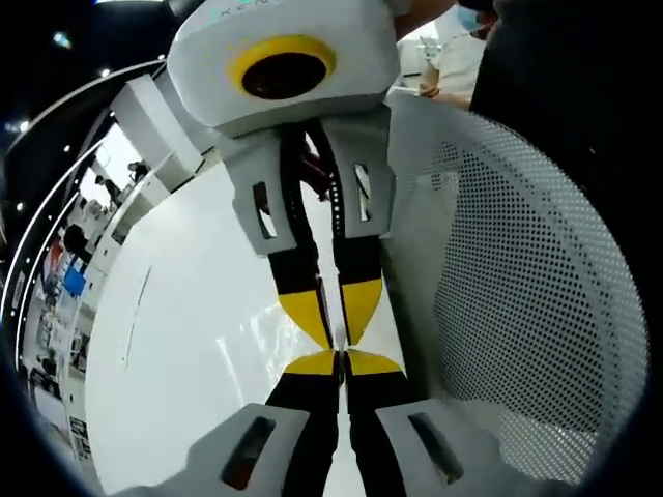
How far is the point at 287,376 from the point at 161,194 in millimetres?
3554

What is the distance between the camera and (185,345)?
25.6 cm

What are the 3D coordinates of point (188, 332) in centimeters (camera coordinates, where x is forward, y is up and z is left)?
(27.0, -13.2, 23.7)

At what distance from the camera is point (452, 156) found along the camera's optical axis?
14.1 centimetres

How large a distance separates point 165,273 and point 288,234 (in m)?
0.477

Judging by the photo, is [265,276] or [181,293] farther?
[181,293]

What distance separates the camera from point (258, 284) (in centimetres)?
28.5

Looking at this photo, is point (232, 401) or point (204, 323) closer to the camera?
point (232, 401)

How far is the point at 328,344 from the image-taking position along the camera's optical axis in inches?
4.95

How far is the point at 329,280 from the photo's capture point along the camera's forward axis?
0.255m

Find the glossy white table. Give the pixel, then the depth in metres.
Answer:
(186,342), 0.260 metres

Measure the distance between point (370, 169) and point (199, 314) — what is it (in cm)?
33.2

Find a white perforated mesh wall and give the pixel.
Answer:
(518, 311)

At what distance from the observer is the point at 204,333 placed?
260 millimetres

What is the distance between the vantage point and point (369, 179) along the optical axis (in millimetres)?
96

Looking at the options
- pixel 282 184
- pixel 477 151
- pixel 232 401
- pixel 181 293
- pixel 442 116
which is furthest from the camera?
pixel 181 293

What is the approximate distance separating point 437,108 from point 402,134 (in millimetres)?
56

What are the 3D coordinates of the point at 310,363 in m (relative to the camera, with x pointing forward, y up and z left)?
(0.089, -0.052, 0.012)

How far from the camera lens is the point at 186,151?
3.295m

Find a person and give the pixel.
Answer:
(456, 62)
